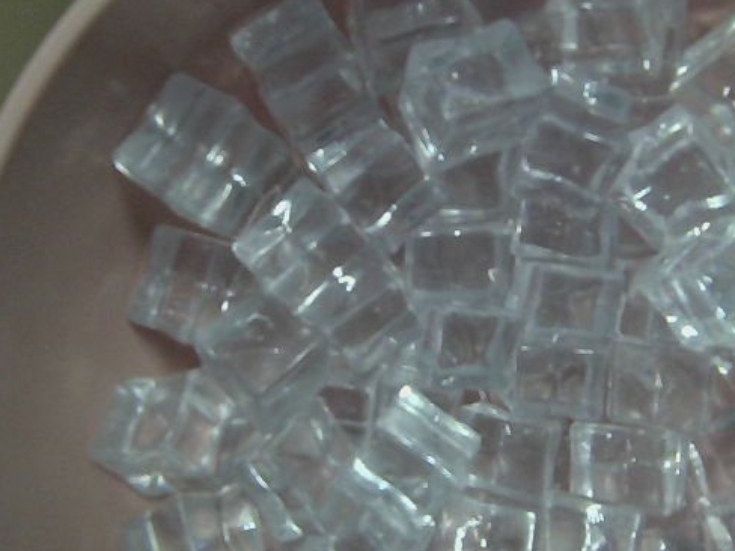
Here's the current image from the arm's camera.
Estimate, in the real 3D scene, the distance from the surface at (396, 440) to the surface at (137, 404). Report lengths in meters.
0.059 m.
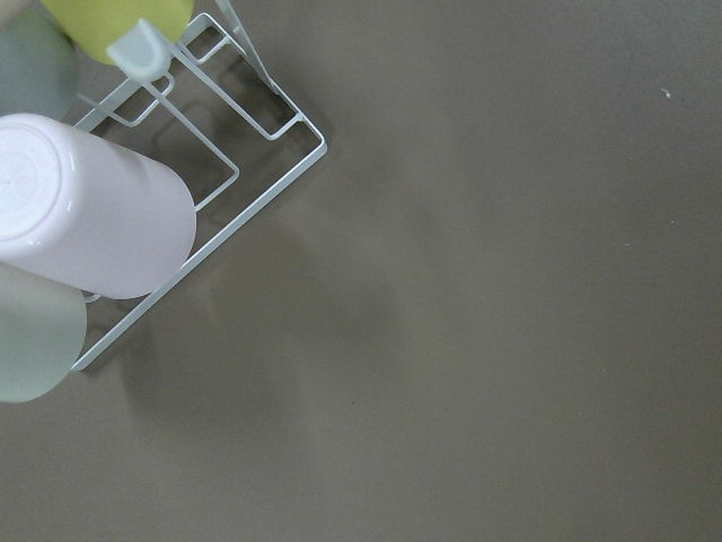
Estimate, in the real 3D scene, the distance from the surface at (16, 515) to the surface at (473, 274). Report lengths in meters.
0.336 m.
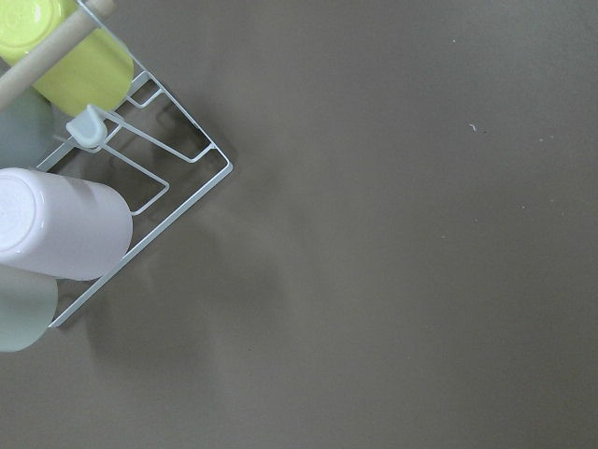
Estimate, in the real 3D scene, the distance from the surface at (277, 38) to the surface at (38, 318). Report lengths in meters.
0.324 m.
